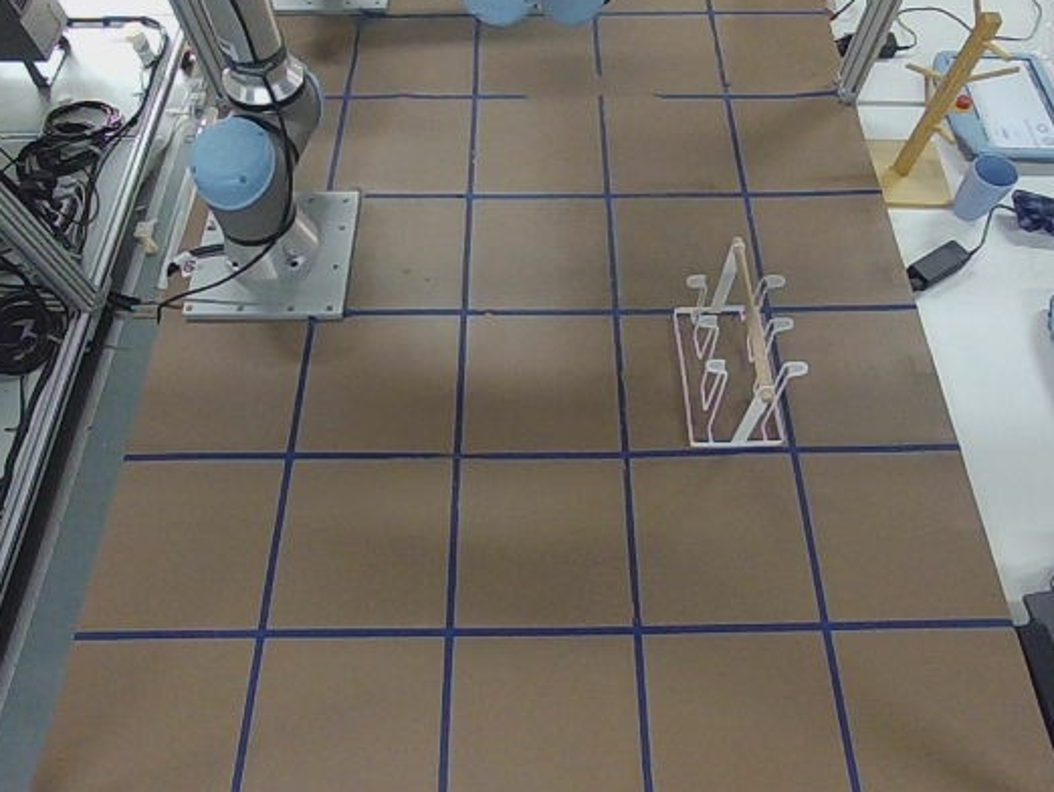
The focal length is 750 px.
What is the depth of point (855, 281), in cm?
120.1
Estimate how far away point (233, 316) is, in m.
1.18
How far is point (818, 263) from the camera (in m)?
1.22
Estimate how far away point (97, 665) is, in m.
0.93
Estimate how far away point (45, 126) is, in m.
2.27
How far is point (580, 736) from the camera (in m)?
0.88
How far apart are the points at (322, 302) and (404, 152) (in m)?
0.34
